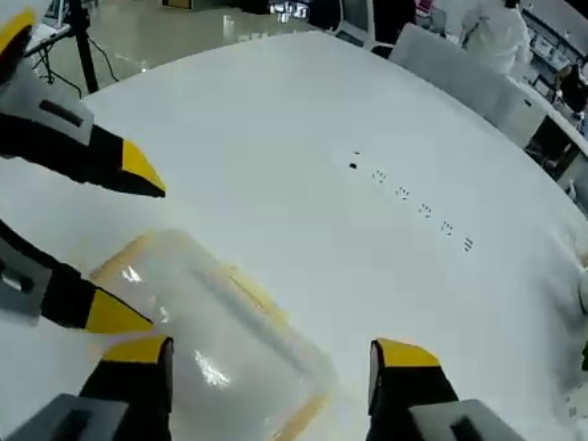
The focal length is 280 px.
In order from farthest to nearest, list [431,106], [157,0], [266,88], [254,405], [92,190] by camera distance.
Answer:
1. [157,0]
2. [431,106]
3. [266,88]
4. [92,190]
5. [254,405]

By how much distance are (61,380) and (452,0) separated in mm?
4331

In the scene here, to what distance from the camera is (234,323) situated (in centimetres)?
24.1

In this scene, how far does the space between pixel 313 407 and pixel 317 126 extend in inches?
15.77

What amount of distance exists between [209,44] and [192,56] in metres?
2.619

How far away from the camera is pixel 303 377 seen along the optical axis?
221mm

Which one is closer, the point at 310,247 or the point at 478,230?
the point at 310,247

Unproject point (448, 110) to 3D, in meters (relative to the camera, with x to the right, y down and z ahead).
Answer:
(0.423, -0.284, 0.628)

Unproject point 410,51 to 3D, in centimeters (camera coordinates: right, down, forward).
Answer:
(41.2, -56.6, 77.0)

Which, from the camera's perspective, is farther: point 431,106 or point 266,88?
point 431,106

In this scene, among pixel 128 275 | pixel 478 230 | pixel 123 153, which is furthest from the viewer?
pixel 478 230

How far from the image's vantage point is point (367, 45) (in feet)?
5.449

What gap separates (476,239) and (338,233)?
0.229 meters

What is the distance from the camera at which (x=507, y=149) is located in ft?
1.932

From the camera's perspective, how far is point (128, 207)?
11.46 inches

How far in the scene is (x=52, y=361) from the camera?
16.7cm

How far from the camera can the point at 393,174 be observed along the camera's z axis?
1.338ft

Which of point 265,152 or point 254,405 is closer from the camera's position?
point 254,405

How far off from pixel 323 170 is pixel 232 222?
15.2cm

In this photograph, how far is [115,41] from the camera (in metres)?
2.511

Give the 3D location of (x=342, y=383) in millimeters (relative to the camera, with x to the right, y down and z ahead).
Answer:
(47, 148, 222)

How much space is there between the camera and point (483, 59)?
1.452 m

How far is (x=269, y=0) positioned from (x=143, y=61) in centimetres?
294.7
